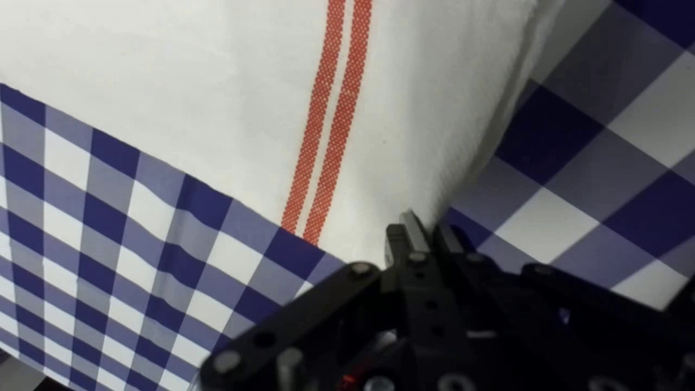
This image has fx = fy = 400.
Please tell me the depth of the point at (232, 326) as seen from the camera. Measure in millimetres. 393 millimetres
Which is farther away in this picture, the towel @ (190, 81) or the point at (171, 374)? the point at (171, 374)
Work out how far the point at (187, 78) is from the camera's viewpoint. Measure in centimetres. 21.6 centimetres
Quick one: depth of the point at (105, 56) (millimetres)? 228 millimetres
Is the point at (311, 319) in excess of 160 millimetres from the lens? no
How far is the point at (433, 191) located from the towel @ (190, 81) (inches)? 5.7 inches
